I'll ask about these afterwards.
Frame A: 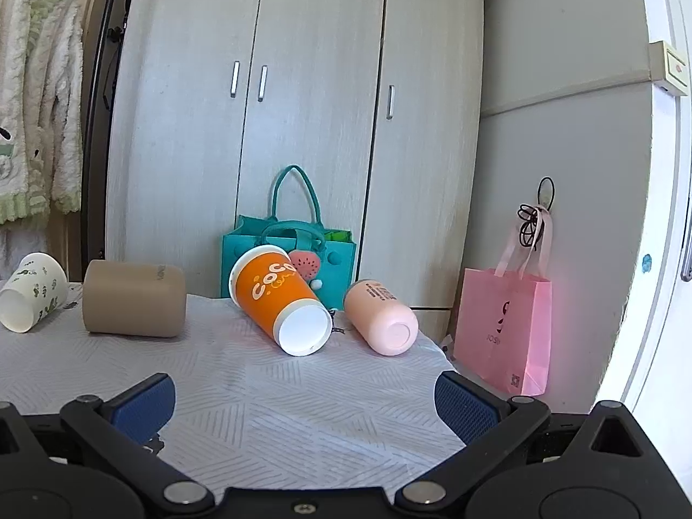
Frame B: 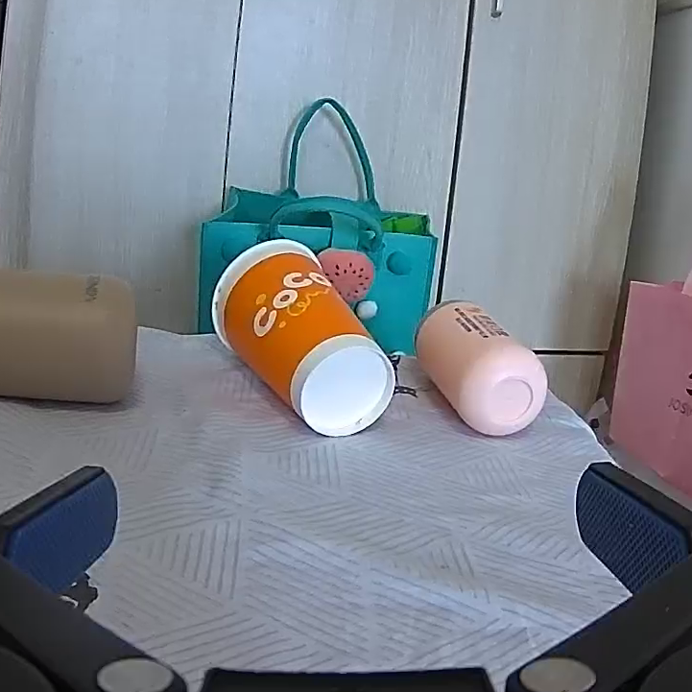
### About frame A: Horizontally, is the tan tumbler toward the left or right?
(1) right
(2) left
2

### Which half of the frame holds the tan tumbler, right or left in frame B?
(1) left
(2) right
1

